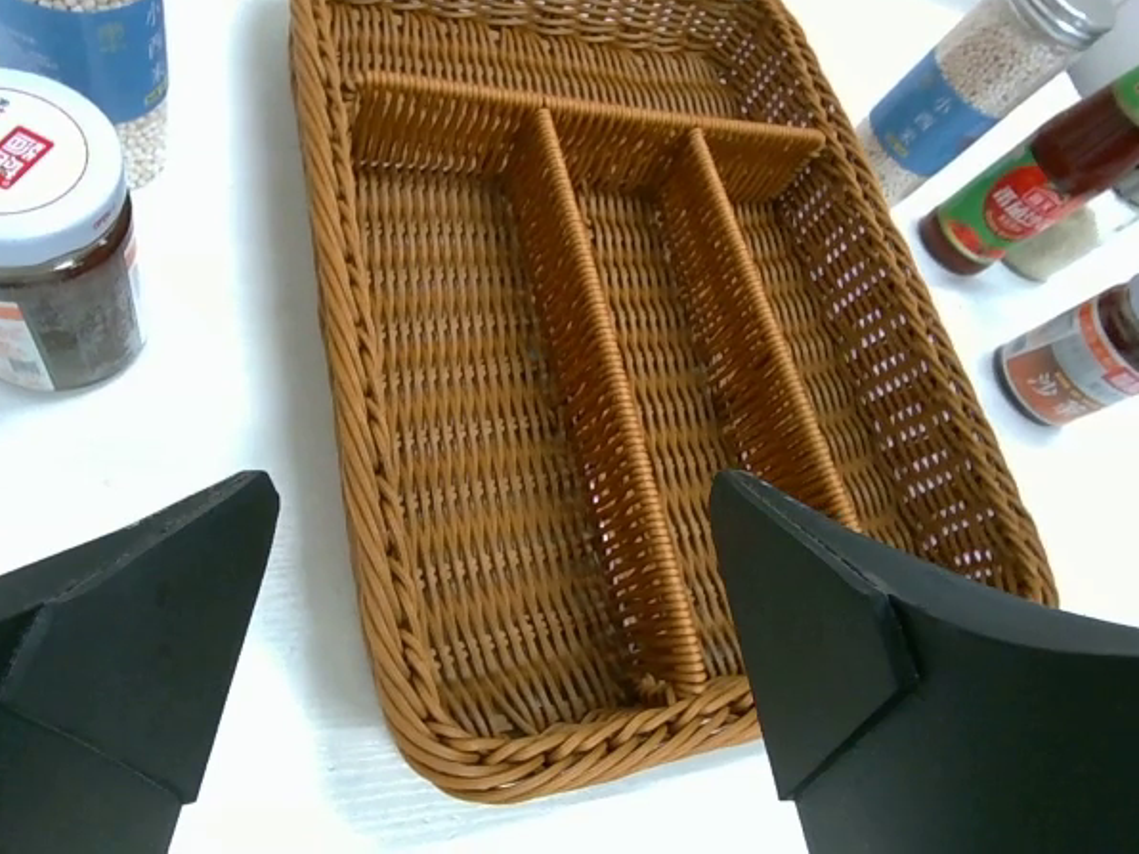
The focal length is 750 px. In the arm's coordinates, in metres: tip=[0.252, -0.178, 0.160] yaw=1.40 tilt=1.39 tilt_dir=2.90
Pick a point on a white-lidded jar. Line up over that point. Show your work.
White-lidded jar: pixel (23, 205)
Where the gripper would land: (391, 593)
Gap right in the picture: about -0.115 m
Gap up in the picture: about 0.084 m
Picture right, in the arm's axes = (cos(yaw), sin(yaw)) = (cos(1.40), sin(1.40)) = (0.170, 0.985)
Picture up, in the arm's axes = (-sin(yaw), cos(yaw)) = (-0.985, 0.170)
Move = gap right * picture right + gap up * picture up = -0.115 * (0.170, 0.985) + 0.084 * (-0.985, 0.170) = (-0.102, -0.099) m
Goal = tip + move = (0.252, -0.178) + (-0.102, -0.099) = (0.150, -0.277) m
Length of the move = sqrt((-0.102)^2 + (-0.099)^2) = 0.142 m
Lined up before the move (within 0.02 m)? 0.142 >= 0.02, so no
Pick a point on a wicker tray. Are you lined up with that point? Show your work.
Wicker tray: pixel (618, 276)
Where the gripper would land: (391, 593)
Gap right in the picture: about 0.112 m
Gap up in the picture: about 0.180 m
Picture right, in the arm's axes = (cos(yaw), sin(yaw)) = (cos(1.40), sin(1.40)) = (0.170, 0.985)
Picture up, in the arm's axes = (-sin(yaw), cos(yaw)) = (-0.985, 0.170)
Move = gap right * picture right + gap up * picture up = 0.112 * (0.170, 0.985) + 0.180 * (-0.985, 0.170) = (-0.158, 0.141) m
Goal = tip + move = (0.252, -0.178) + (-0.158, 0.141) = (0.094, -0.037) m
Length of the move = sqrt((-0.158)^2 + 0.141^2) = 0.212 m
Lined up (within 0.02 m)? 0.212 >= 0.02, so no
